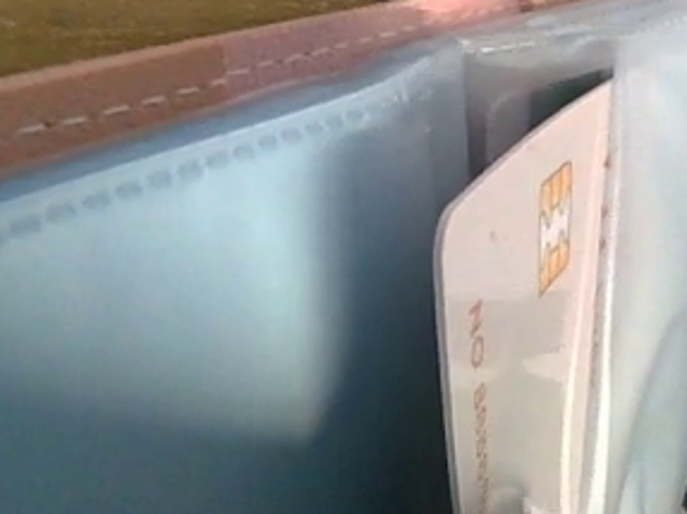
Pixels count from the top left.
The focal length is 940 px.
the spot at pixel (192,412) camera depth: 6.5 centimetres
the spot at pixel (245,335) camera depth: 6.7 centimetres
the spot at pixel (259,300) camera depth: 6.8 centimetres
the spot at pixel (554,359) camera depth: 9.1 centimetres
